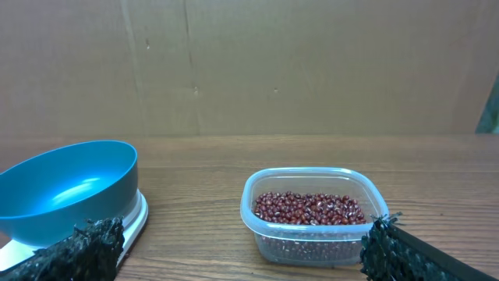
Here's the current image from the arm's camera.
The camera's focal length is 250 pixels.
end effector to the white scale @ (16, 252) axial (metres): 0.145
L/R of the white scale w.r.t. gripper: left
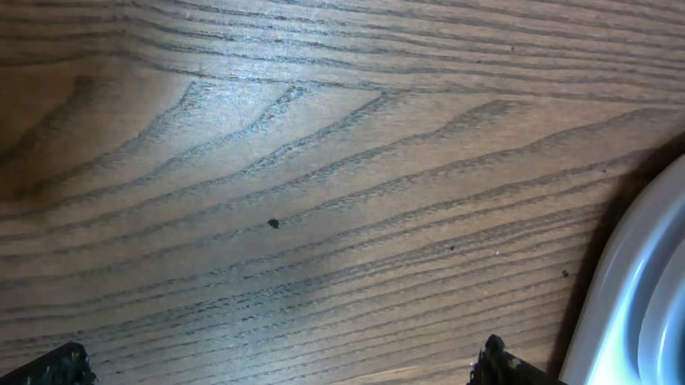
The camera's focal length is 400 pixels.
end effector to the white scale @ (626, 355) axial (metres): 0.080
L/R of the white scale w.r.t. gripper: right
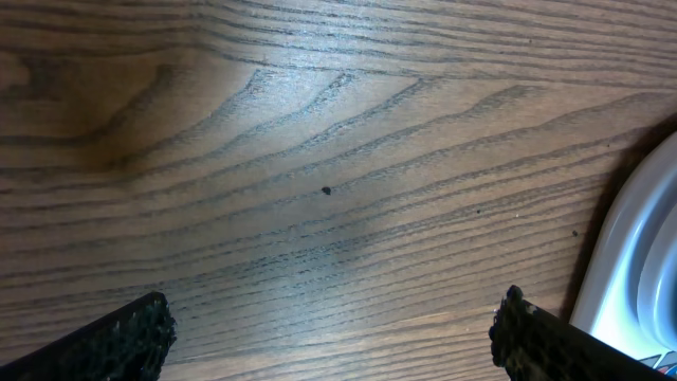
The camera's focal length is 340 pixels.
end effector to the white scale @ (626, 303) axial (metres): 0.080
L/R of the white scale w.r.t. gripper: right
